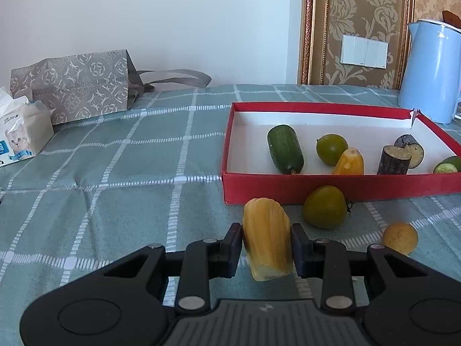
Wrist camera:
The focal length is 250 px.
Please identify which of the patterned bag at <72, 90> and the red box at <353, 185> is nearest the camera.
Looks like the red box.
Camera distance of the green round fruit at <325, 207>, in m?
Somewhere near 0.189 meters.
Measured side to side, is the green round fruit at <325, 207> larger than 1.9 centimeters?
Yes.
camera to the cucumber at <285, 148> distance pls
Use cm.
Maybe 25.2 centimeters.
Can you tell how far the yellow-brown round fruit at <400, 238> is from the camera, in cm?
I'd say 16.5 centimeters.
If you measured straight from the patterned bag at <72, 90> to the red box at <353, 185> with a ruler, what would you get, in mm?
Around 492 millimeters, point to point.
